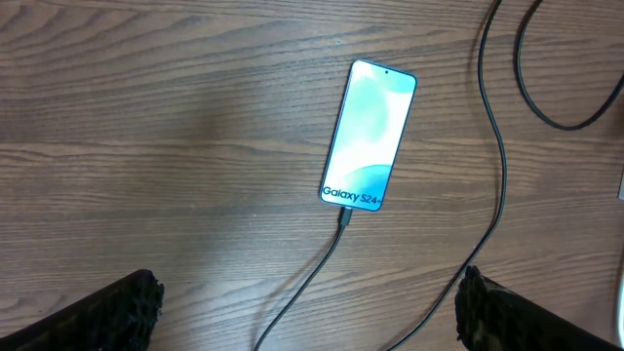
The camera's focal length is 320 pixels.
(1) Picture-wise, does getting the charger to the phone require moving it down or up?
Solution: Up.
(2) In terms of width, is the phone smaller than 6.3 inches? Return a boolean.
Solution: True
